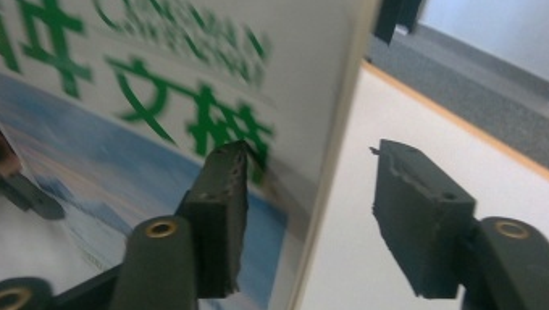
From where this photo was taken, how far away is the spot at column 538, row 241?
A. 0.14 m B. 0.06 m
B. 0.06 m
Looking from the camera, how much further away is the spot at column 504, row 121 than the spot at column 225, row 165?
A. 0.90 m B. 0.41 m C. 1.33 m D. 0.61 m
C. 1.33 m
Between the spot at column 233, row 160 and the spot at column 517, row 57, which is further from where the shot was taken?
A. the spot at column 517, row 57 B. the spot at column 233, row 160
A. the spot at column 517, row 57
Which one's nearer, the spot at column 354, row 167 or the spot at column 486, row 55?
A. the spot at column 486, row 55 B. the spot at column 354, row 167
B. the spot at column 354, row 167
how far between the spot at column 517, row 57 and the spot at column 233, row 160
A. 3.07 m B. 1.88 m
B. 1.88 m
